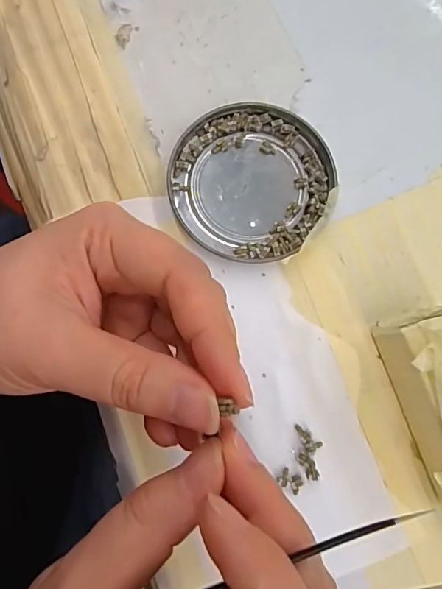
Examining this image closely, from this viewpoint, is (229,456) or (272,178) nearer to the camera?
(229,456)

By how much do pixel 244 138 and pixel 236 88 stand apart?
0.098 ft

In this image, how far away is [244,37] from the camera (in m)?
0.246

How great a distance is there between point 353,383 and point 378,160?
0.365 feet

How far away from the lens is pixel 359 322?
0.233 meters

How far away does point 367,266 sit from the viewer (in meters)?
0.238

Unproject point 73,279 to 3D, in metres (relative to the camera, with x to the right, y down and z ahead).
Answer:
(-0.051, -0.007, 0.158)

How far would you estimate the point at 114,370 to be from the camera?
0.469ft

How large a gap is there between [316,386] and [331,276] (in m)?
0.052

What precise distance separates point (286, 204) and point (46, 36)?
0.153 metres

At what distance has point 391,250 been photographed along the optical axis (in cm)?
23.9

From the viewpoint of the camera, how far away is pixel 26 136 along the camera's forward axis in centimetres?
22.7

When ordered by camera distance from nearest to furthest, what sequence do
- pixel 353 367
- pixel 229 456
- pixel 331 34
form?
1. pixel 229 456
2. pixel 353 367
3. pixel 331 34

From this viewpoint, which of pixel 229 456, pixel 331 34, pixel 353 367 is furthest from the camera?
pixel 331 34

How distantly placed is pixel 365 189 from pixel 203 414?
15.3 cm

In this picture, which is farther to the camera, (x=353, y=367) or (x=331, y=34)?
(x=331, y=34)

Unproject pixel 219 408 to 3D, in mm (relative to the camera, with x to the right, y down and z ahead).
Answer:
(-2, 32, 141)

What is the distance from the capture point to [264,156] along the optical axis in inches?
9.41

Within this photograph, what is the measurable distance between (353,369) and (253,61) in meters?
0.165

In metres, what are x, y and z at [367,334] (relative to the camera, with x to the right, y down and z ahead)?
(0.067, 0.016, 0.233)

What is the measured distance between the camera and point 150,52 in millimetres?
243

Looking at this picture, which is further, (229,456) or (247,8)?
(247,8)

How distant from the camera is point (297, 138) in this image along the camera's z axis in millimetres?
239
